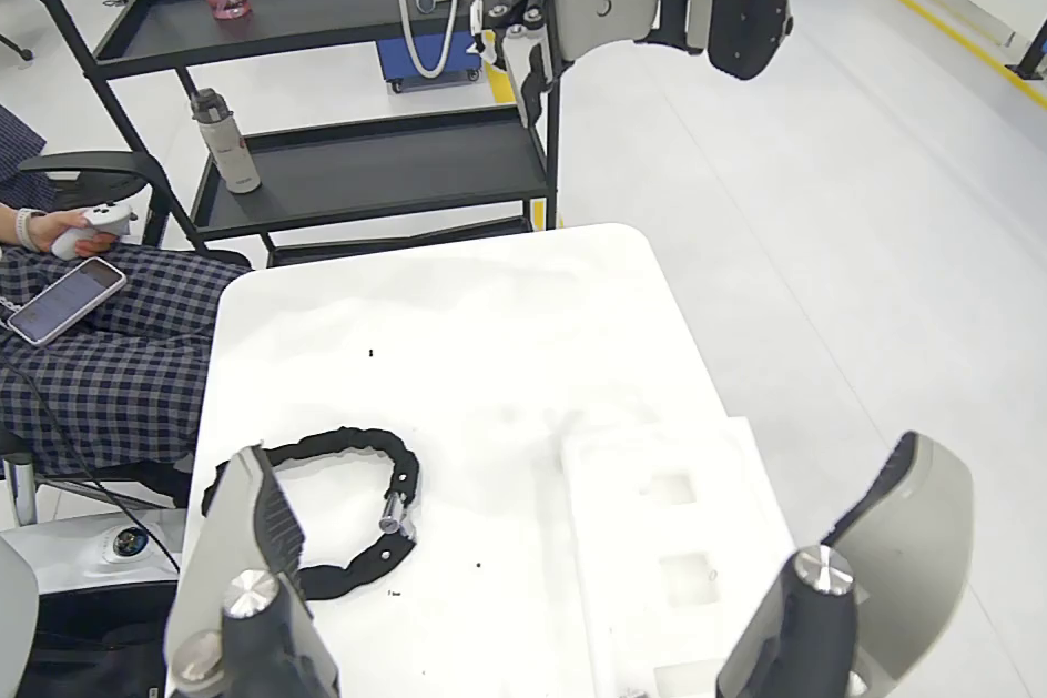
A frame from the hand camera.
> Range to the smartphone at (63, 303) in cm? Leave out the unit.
71.9
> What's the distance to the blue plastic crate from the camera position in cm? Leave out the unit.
194.4
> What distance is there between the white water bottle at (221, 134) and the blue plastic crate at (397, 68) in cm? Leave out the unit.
115.7
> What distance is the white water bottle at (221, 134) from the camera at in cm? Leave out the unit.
105.4
